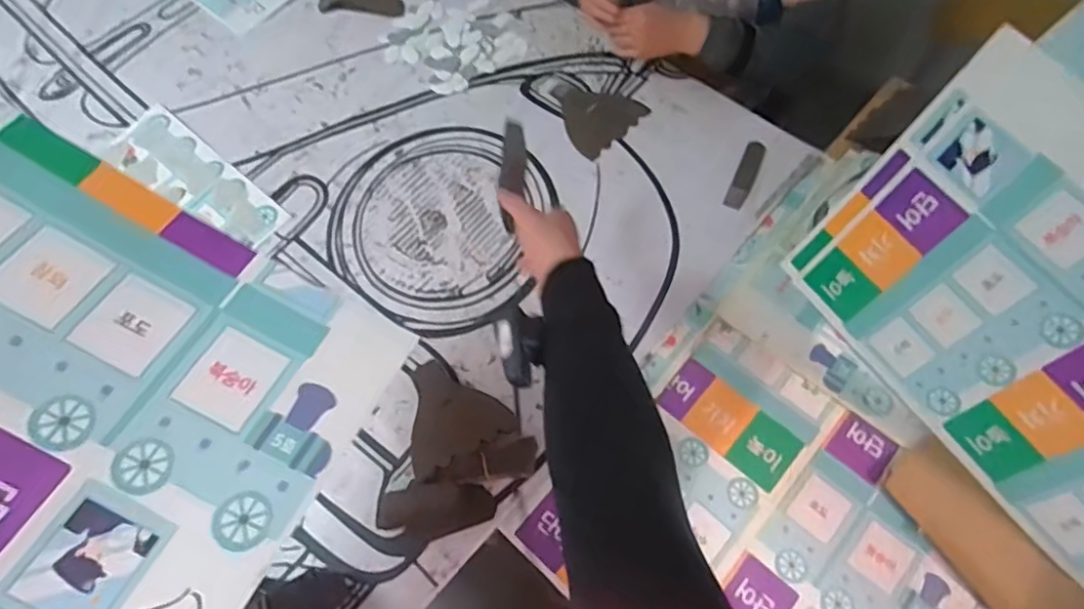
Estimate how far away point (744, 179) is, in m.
0.993
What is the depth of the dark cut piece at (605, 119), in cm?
105.0
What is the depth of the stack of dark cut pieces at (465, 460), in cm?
81.3
